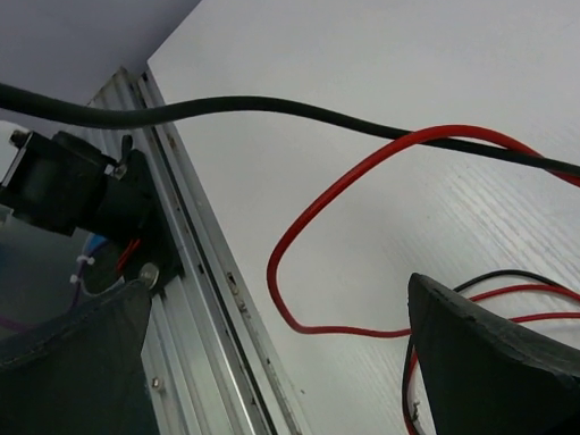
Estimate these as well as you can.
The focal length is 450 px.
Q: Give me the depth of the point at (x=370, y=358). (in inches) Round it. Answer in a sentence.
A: Looking through the camera, the point at (x=370, y=358) is about 12in away.
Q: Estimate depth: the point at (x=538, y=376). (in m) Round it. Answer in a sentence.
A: From the lens, the point at (x=538, y=376) is about 0.07m away.
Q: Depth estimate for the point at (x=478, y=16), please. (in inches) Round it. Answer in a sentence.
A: The depth of the point at (x=478, y=16) is 14in.
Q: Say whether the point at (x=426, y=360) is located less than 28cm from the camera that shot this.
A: Yes.
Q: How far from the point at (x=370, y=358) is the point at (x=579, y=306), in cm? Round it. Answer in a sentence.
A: Measured in 3D, the distance from the point at (x=579, y=306) to the point at (x=370, y=358) is 13cm.
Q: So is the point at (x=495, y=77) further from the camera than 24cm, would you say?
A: Yes.
